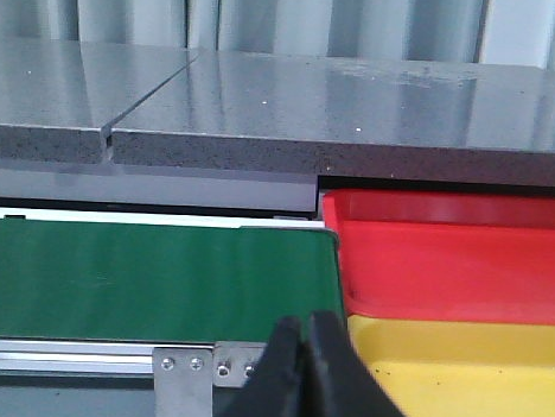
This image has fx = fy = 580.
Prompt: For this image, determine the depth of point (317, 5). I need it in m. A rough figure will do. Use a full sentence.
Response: Along the camera's viewing axis, point (317, 5) is 1.17 metres out.

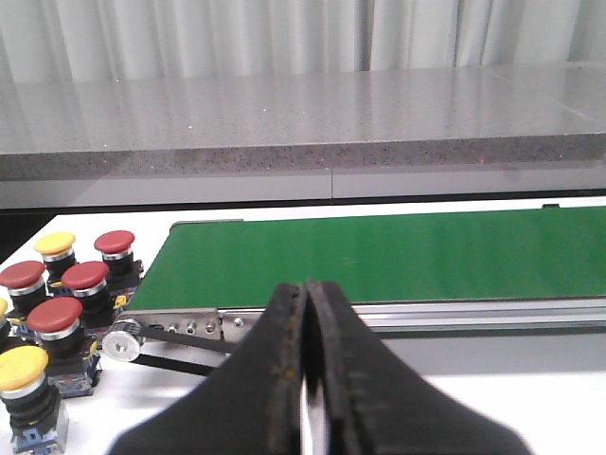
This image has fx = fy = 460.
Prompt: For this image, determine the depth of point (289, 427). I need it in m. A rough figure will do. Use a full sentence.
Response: Along the camera's viewing axis, point (289, 427) is 0.06 metres out.

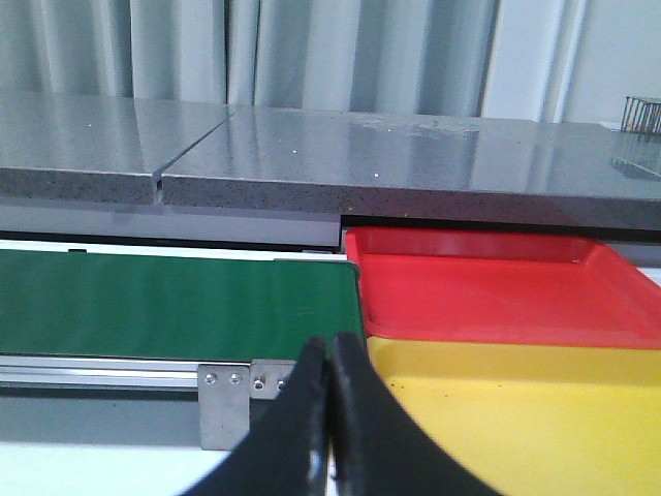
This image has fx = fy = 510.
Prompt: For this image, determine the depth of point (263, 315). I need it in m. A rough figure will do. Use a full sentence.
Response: Along the camera's viewing axis, point (263, 315) is 0.38 metres out.

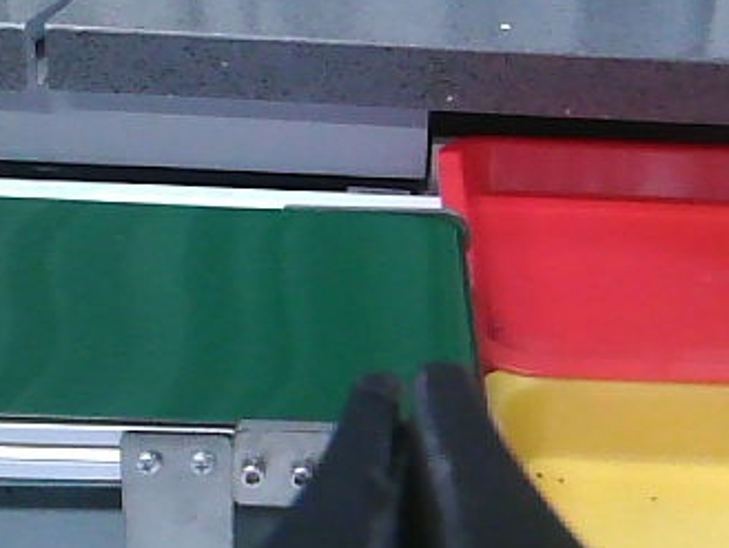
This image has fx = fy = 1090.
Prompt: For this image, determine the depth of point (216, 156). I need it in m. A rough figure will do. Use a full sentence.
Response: Along the camera's viewing axis, point (216, 156) is 0.65 metres out.

